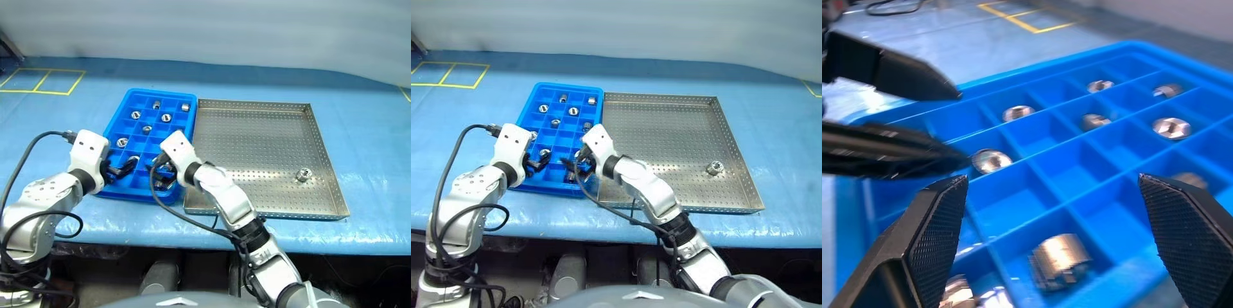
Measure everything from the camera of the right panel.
[INFO] the grooved roller near (x=1060, y=258) grasp width: 4 cm.
[INFO] the grooved roller near (x=1060, y=258) observed depth: 15 cm.
